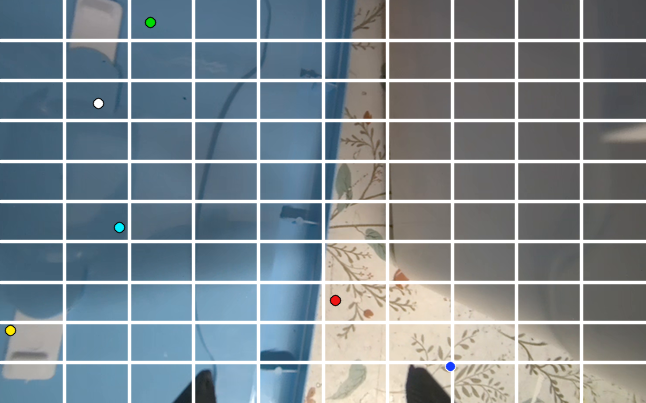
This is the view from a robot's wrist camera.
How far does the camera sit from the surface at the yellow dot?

4.7 in

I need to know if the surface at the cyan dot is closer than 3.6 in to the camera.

no

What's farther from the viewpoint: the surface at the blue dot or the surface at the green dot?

the surface at the blue dot

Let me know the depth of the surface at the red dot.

6.9 in

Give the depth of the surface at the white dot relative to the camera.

5.4 in

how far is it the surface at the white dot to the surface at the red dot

6.1 in

